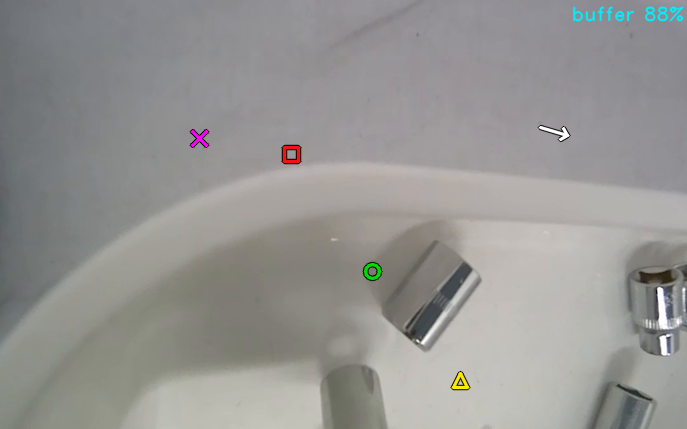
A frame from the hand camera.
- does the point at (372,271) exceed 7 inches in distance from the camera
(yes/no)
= no
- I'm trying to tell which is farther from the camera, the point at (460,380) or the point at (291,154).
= point at (460,380)
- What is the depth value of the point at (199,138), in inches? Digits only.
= 4.1
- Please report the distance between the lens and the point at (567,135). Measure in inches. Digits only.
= 5.4
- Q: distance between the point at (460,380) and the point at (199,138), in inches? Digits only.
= 4.0
